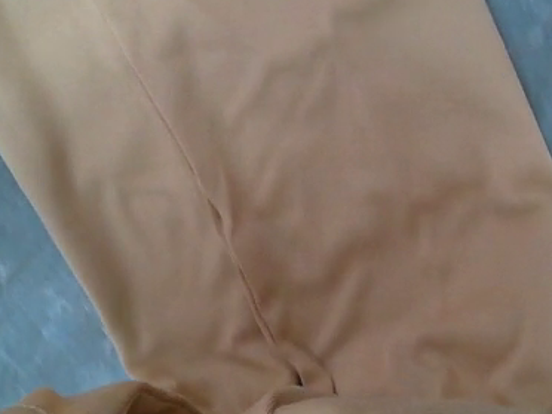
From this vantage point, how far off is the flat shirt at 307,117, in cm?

Approximately 20.7 centimeters.

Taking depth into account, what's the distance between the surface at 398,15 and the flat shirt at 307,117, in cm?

Straight line: 4.7 centimeters.

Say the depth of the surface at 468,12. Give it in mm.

I'd estimate 172 millimeters.

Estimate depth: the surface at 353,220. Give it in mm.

Around 211 millimeters.

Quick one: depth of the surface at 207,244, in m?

Roughly 0.246 meters.

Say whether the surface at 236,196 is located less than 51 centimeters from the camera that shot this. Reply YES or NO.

YES

